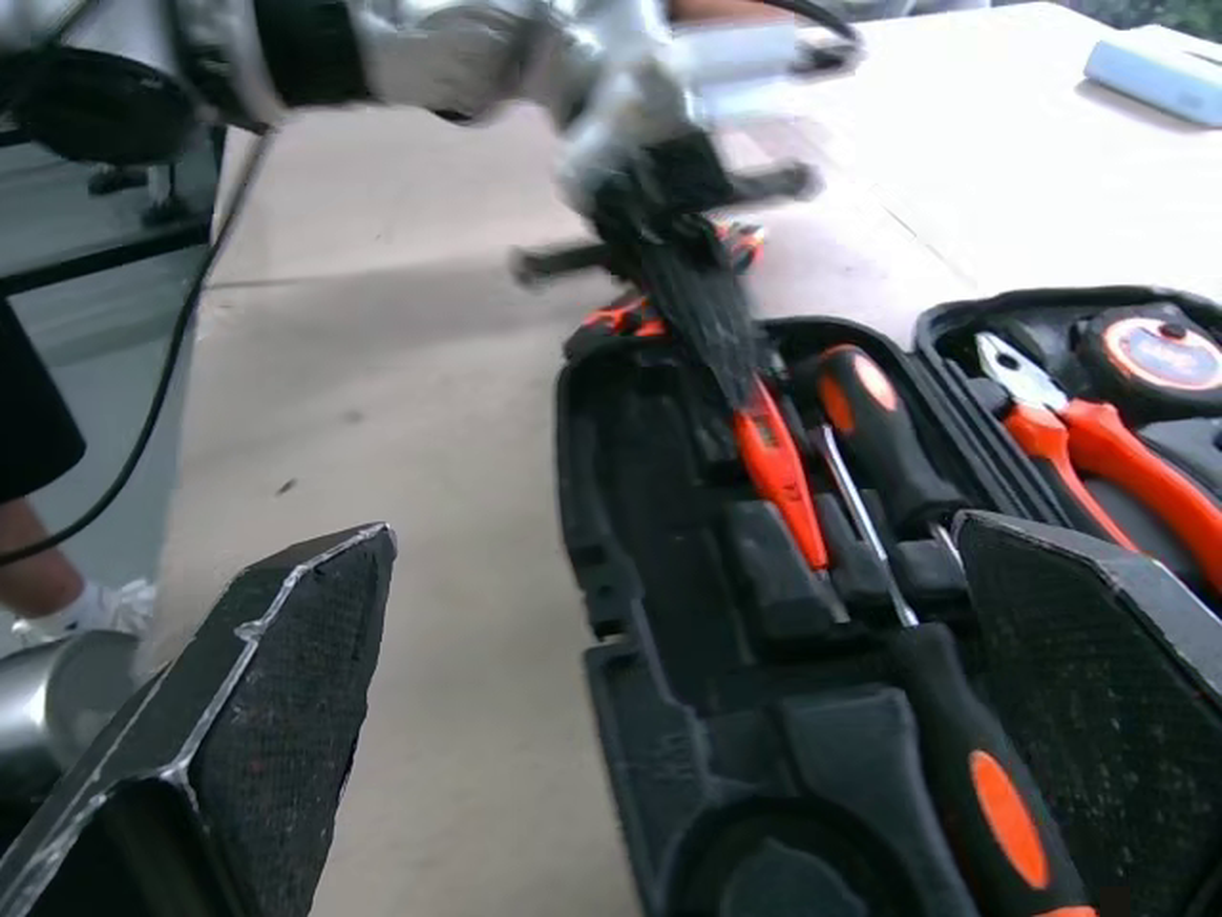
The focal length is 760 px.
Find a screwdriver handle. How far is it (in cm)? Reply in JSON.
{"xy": [863, 405], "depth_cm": 25.9}
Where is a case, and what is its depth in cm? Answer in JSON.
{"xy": [757, 726], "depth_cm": 19.5}
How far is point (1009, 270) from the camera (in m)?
0.359
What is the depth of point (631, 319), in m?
0.310
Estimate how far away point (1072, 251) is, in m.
0.368
